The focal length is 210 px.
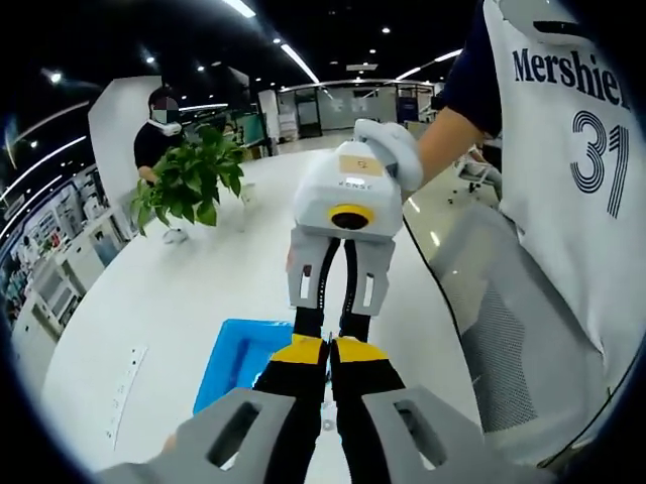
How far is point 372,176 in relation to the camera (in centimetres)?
11.8

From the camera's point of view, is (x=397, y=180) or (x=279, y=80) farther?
(x=279, y=80)

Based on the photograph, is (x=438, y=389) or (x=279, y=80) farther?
(x=279, y=80)

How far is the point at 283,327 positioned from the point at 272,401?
0.770 feet

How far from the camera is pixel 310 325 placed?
0.15m

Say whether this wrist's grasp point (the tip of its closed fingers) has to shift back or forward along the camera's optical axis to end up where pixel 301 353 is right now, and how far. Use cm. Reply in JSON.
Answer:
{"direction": "back", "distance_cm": 2.4}

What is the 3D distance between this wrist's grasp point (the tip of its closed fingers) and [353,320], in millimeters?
42

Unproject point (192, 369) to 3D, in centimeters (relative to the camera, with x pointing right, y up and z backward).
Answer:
(-22.2, -20.9, -25.3)

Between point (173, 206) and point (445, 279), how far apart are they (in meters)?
0.65

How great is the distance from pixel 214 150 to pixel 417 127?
5186 mm

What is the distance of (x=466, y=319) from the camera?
299mm

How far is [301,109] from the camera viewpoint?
5.52m

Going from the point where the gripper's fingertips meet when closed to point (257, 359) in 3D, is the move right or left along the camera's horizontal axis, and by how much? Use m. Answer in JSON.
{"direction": "left", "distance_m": 0.107}

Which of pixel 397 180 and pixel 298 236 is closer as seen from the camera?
pixel 397 180

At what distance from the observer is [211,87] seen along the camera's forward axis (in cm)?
359.8

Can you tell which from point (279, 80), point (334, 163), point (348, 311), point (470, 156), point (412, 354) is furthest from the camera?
point (279, 80)

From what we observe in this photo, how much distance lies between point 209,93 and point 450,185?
577.0 centimetres

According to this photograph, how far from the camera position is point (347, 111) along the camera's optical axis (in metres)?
5.48

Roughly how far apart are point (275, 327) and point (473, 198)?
2.77 metres

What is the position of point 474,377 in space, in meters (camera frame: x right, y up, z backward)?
(0.232, -0.211, -0.222)

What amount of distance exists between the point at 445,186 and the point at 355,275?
10.436ft

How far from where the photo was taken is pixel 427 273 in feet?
1.26

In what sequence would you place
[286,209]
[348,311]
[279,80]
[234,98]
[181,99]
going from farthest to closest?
1. [279,80]
2. [181,99]
3. [234,98]
4. [286,209]
5. [348,311]

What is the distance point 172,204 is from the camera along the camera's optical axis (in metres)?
0.43

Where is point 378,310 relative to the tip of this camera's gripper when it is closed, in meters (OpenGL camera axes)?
(0.036, 0.006, -0.041)

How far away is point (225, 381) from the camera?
23.4 centimetres

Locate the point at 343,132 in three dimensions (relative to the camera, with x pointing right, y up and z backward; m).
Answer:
(0.506, 3.344, -5.829)
